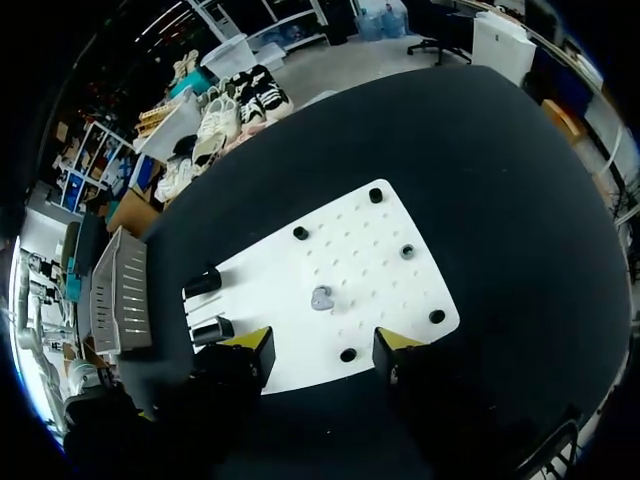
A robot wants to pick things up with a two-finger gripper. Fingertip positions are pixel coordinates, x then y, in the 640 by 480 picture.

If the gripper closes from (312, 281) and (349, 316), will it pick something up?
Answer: Yes

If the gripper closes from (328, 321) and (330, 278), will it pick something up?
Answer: Yes

